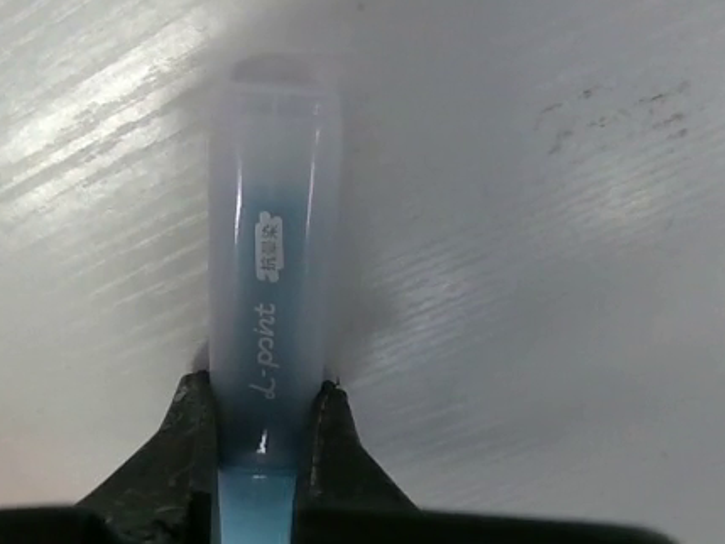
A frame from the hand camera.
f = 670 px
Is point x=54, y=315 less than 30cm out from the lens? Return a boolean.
true

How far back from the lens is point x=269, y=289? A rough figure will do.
I'd estimate 12cm.

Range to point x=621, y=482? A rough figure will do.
Around 17cm.

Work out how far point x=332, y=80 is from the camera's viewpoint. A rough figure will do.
About 12cm.

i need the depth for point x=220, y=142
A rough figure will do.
Somewhere near 12cm.

